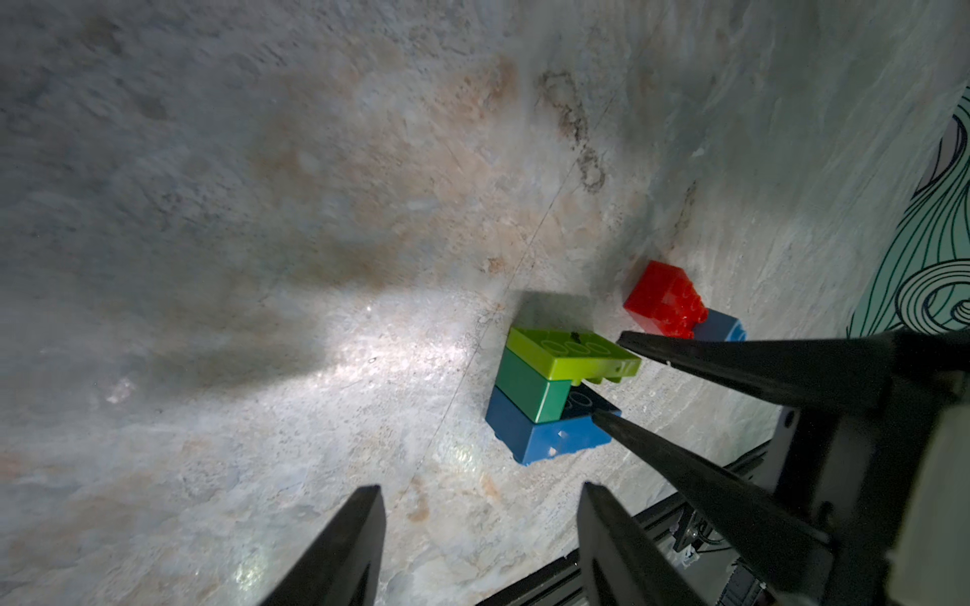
Query: With pixel x growing to the right, is the gripper's x-coordinate smaller or larger than the red brick at (662, 298)'s in the camera image? Format: JSON
Result: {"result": "smaller"}
Query: If the image gets a direction arrow showing which way the red brick at (662, 298) must move to reach the gripper, does it point right or left? Format: JSON
Result: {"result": "left"}
